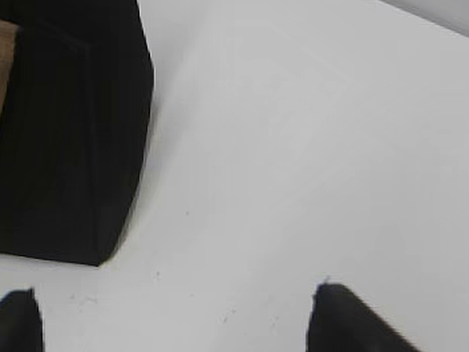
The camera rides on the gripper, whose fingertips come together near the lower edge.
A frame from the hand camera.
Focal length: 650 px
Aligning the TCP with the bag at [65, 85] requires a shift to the left.
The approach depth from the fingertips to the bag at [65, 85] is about 24 cm.
